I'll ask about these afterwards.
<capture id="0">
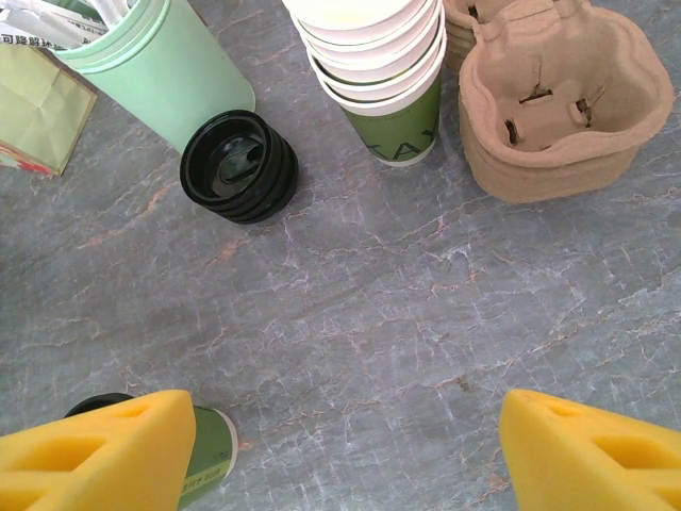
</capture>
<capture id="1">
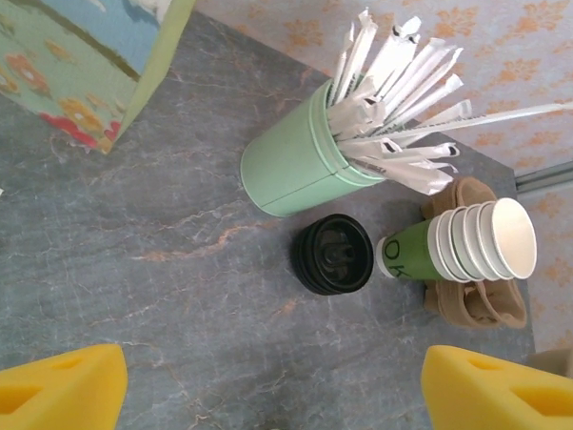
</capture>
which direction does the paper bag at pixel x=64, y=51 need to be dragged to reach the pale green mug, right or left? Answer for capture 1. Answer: right
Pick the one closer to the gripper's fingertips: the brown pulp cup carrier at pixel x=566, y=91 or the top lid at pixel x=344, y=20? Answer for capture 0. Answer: top lid
